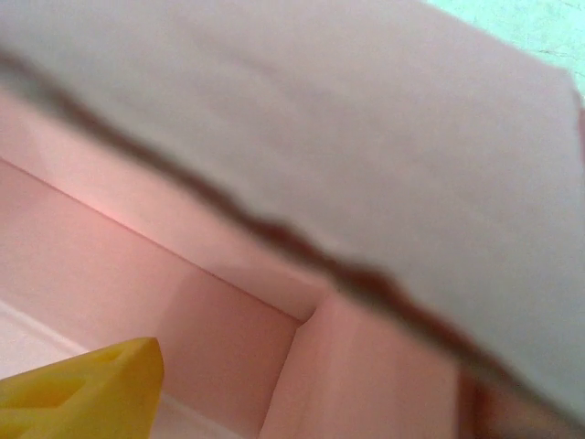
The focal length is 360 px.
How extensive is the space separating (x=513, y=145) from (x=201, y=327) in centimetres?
14.3

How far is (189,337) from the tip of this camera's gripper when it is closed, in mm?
43

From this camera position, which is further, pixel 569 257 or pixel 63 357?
pixel 569 257

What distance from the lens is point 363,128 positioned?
14.3 centimetres

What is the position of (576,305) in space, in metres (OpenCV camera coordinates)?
(0.112, 0.033, 0.139)

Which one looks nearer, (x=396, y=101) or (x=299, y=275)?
(x=299, y=275)

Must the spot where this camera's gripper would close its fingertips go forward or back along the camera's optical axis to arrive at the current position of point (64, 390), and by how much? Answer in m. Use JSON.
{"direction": "back", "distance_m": 0.021}

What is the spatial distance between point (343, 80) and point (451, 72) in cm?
4.8

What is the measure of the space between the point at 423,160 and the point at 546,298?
71 millimetres

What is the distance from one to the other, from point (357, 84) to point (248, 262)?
0.279 ft

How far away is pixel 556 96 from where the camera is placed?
0.155 meters

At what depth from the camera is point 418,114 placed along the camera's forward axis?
147 mm

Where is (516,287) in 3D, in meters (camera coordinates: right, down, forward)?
(0.088, 0.026, 0.138)

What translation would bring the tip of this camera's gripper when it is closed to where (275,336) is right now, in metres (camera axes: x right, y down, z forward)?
(-0.006, 0.004, 0.029)

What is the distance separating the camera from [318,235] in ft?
0.435

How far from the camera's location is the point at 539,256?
0.141 metres

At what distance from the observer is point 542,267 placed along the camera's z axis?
14.0cm

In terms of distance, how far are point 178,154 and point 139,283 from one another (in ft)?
0.159

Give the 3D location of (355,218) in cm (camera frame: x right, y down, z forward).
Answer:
(2.5, -0.1, 13.6)

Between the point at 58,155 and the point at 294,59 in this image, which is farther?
the point at 294,59

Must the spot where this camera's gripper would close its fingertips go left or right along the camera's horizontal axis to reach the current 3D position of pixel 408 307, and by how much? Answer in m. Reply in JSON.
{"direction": "right", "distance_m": 0.042}

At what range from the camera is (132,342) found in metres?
0.087

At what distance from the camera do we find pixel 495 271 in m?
0.138

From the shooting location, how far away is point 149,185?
12.6 centimetres

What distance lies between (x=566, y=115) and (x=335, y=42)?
10.5cm
